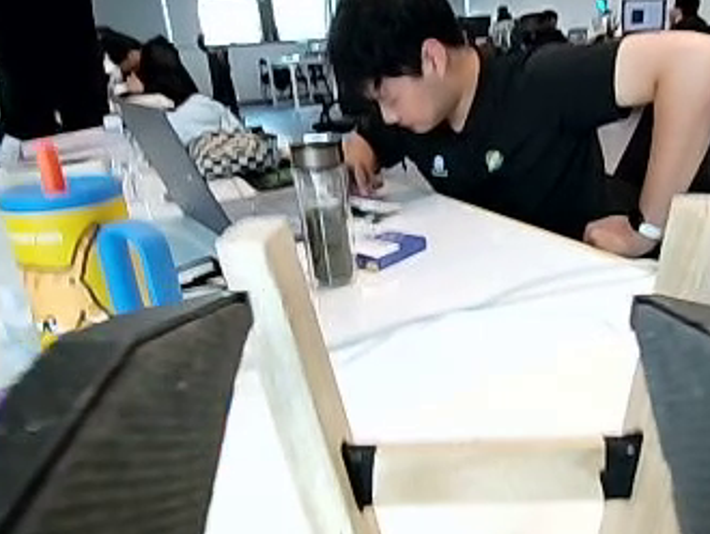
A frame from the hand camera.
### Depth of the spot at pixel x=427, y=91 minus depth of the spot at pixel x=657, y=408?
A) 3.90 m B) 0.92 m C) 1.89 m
B)

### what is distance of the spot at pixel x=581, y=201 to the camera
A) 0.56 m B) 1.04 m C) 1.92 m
B)

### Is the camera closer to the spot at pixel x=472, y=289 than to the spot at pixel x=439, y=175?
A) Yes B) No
A)

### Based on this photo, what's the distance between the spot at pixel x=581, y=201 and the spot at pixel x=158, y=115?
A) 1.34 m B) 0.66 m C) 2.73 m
B)

